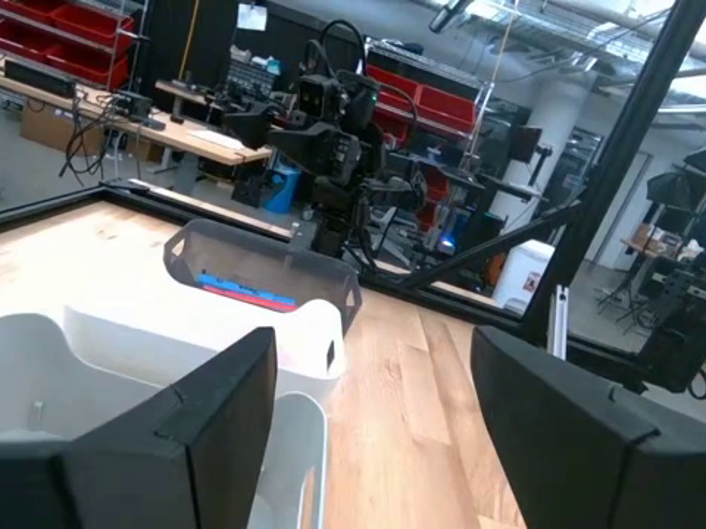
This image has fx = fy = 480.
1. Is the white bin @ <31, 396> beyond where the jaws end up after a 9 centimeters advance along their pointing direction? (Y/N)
Y
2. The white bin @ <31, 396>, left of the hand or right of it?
left
